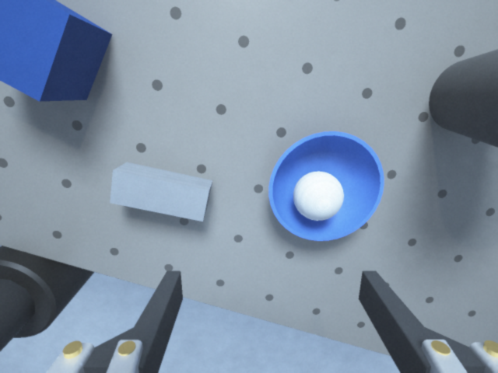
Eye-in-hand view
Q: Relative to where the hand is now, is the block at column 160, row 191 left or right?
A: Left
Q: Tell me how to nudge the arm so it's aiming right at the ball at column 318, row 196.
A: Right by 42 mm, then up by 9 mm
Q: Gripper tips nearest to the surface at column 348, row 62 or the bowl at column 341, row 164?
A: The bowl at column 341, row 164
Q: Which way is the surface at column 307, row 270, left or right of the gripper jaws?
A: Right
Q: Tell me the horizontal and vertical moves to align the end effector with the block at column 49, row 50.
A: Left by 126 mm, then up by 105 mm
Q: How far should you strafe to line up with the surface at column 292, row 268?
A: Right by 34 mm
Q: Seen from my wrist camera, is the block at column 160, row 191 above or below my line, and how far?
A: Up by 8 mm
